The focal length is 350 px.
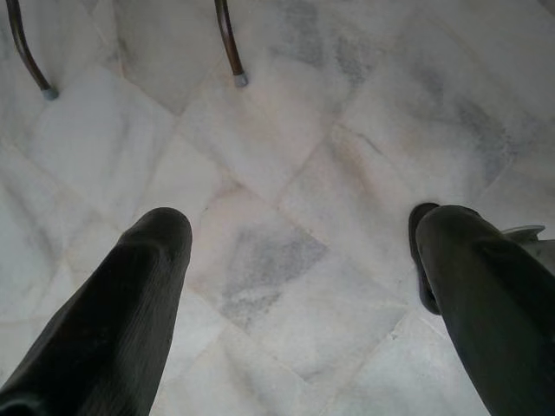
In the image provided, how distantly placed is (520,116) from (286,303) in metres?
0.507

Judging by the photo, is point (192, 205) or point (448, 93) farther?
point (192, 205)

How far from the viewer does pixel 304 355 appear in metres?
0.656

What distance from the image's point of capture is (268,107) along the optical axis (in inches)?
25.83

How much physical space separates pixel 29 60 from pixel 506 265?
2.931ft

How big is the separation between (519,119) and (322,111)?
0.319m

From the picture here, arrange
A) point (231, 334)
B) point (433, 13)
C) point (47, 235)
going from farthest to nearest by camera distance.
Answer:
point (47, 235), point (231, 334), point (433, 13)

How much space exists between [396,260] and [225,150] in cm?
37.3

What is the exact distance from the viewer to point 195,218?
69.8 centimetres

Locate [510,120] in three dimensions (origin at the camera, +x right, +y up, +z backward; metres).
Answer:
(0.371, 0.140, -0.570)

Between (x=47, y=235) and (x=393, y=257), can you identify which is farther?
(x=47, y=235)

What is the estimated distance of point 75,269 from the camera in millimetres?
781

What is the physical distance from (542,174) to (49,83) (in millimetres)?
981

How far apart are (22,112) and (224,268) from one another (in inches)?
23.54

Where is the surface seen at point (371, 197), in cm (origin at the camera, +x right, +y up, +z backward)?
(15.8, 1.8, -62.2)

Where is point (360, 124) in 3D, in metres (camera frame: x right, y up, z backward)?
(0.139, 0.146, -0.622)

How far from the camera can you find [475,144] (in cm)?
58.3

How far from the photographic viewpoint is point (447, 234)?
87 millimetres

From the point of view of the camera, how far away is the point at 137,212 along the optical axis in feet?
2.398

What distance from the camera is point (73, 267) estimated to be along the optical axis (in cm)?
78.3

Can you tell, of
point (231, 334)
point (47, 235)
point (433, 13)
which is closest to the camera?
point (433, 13)

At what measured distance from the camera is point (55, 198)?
78.7 centimetres

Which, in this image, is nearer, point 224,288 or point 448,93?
point 448,93
